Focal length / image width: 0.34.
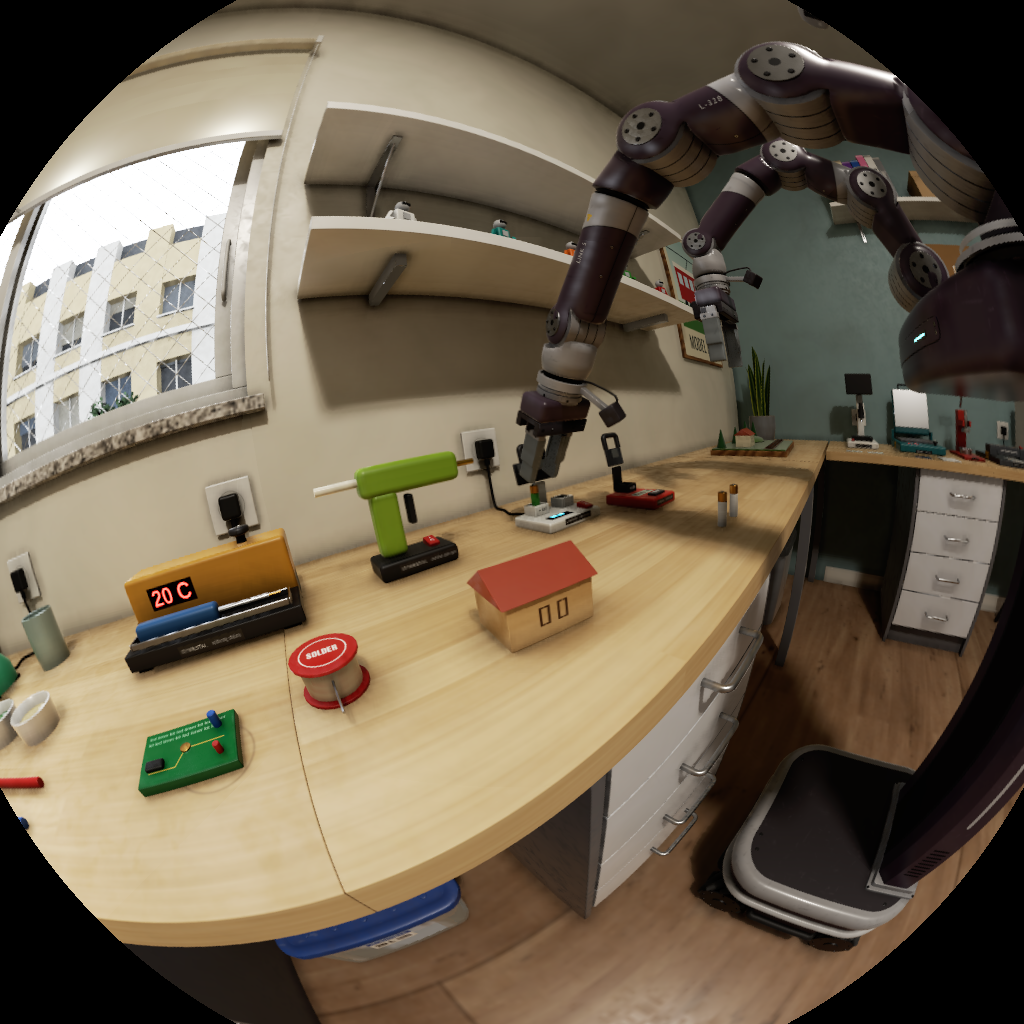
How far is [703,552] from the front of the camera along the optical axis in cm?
36.5

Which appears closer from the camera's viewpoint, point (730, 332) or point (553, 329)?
point (553, 329)

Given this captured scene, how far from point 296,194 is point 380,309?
1.148 feet

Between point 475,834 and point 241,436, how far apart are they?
615 mm

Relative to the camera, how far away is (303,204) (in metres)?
0.415

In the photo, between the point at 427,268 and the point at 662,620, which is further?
the point at 427,268

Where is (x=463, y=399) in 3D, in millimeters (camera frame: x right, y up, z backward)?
(-101, 233, -697)

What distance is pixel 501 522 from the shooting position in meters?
0.634

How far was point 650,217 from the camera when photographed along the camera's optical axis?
0.718m

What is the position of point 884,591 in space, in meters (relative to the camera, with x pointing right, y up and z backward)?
(1.897, -0.405, -1.020)

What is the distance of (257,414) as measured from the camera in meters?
0.464

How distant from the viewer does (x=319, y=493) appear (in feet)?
1.222

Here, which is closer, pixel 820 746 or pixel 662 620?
pixel 662 620

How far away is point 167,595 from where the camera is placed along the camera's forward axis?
0.262 metres

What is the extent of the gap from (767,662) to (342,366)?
166.4 centimetres

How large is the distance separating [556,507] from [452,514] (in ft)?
0.741

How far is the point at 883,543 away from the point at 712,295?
1849mm

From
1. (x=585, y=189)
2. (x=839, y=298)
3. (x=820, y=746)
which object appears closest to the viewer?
(x=820, y=746)

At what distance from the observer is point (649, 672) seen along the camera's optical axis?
7.87 inches

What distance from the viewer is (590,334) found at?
1.275 feet

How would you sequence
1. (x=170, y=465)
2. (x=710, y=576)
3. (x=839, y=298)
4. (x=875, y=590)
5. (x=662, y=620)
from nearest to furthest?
(x=662, y=620)
(x=710, y=576)
(x=170, y=465)
(x=839, y=298)
(x=875, y=590)

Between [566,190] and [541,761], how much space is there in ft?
3.414

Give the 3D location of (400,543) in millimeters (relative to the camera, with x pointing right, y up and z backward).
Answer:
(-143, -40, -432)
